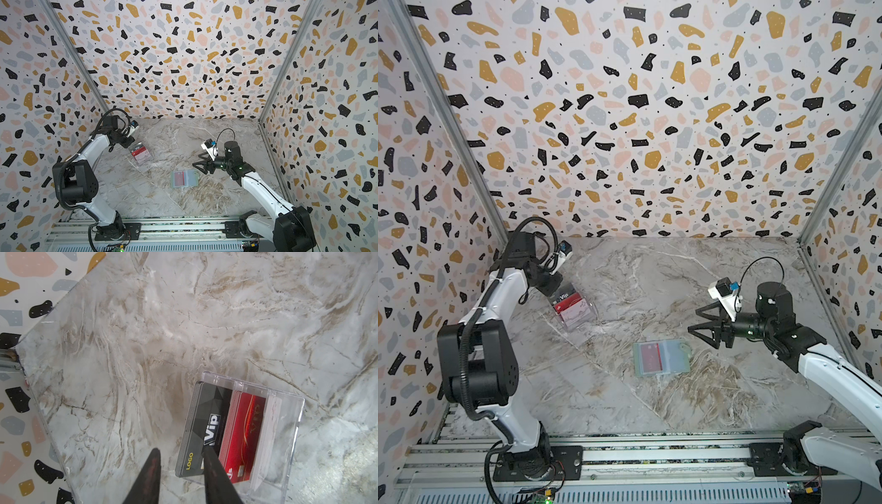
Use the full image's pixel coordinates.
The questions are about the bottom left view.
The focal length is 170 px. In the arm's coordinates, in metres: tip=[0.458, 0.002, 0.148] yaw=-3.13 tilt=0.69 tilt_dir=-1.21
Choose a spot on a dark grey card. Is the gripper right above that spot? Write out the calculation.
Dark grey card: pixel (203, 408)
Going straight down, the gripper lands at: (199, 434)
Offset right in the picture: about 0.005 m
Offset up in the picture: about 0.022 m
Picture right, in the arm's axes = (cos(yaw), sin(yaw)) = (cos(-3.13), sin(-3.13)) = (-1.000, -0.012)
Picture up, in the arm's axes = (-sin(yaw), cos(yaw)) = (0.012, -1.000)
Move = offset right * picture right + offset up * picture up = 0.005 * (-1.000, -0.012) + 0.022 * (0.012, -1.000) = (-0.005, -0.022) m
New position = tip + move = (0.458, 0.002) + (-0.005, -0.022) = (0.453, -0.020) m
Length of the move = sqrt((-0.005)^2 + (-0.022)^2) = 0.023 m
Lined up (within 0.02 m)? 0.023 >= 0.02, so no
